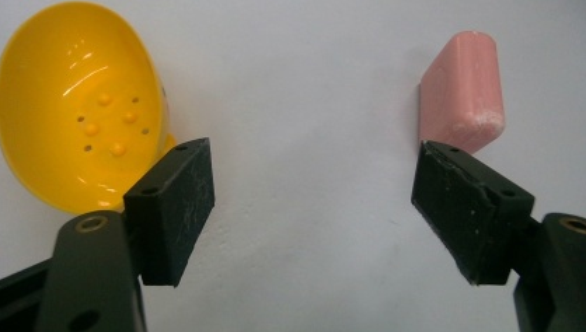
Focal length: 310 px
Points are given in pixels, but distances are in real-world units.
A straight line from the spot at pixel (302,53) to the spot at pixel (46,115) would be seventeen centimetres long.
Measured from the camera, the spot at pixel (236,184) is nineteen centimetres away.
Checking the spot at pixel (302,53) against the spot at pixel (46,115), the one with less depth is the spot at pixel (46,115).
